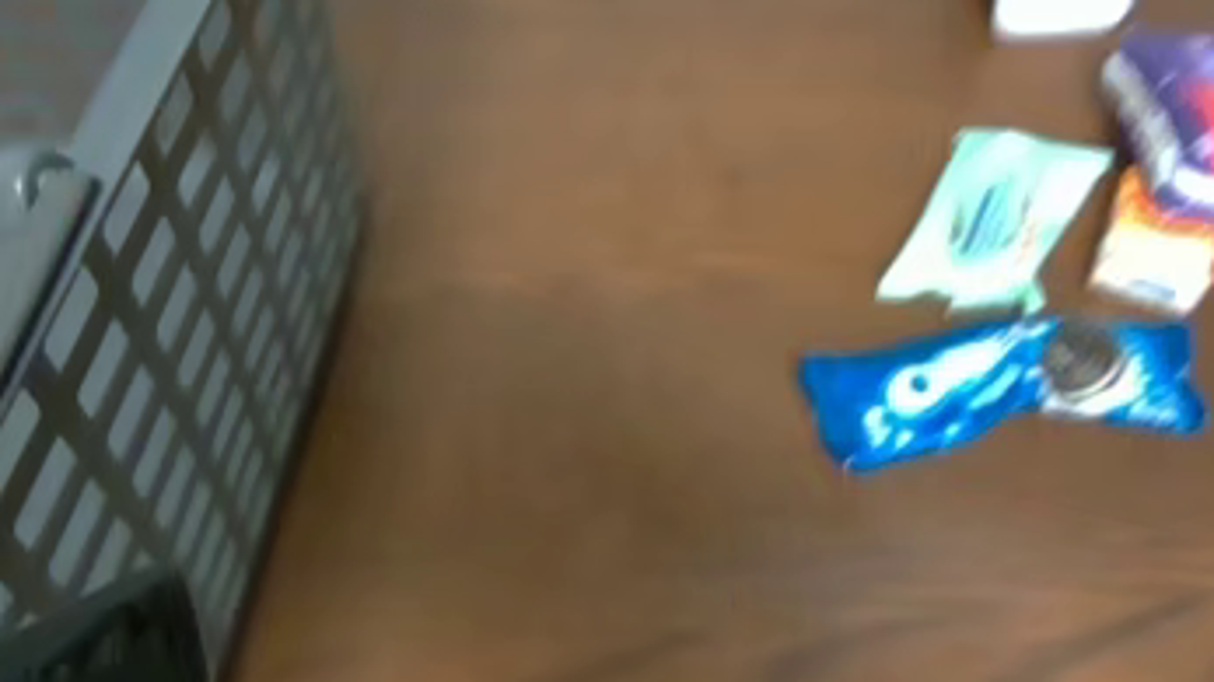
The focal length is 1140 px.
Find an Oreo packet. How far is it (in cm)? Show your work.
Pixel: (911, 400)
Edge pixels: (813, 410), (1188, 365)
Size in the image = √((1188 − 813)² + (410 − 365)²) = 378 px
Physical size ≈ 18.3 cm
Depth = focal length × physical size / size in the image = 1140 × 18.3 / 378 = 55.2 cm
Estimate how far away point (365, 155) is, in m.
0.64
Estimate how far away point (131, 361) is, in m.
0.31
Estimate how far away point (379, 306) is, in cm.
57.2
